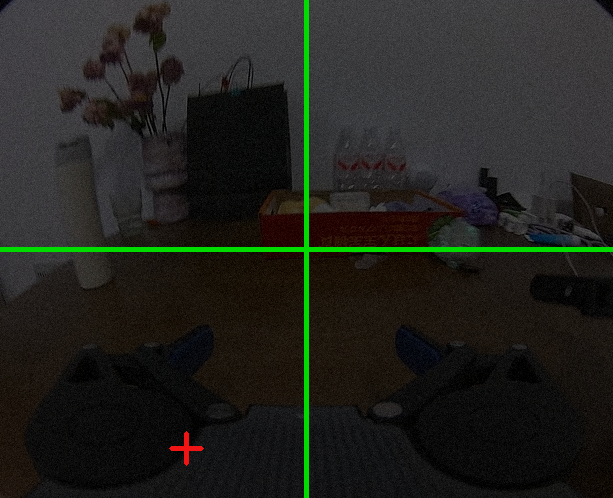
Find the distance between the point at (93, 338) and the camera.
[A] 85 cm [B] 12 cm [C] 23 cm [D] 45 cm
[C] 23 cm
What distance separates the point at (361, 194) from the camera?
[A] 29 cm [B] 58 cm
[B] 58 cm
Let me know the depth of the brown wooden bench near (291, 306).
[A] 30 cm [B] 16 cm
[A] 30 cm
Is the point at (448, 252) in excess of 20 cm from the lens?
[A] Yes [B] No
[A] Yes
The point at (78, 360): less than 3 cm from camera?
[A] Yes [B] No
[B] No
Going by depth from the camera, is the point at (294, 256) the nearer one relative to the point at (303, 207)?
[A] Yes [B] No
[A] Yes
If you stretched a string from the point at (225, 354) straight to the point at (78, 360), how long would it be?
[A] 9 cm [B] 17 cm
[B] 17 cm
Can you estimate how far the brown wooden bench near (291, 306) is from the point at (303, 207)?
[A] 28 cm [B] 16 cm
[A] 28 cm
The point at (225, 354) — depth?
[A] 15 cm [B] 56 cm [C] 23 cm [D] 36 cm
[C] 23 cm
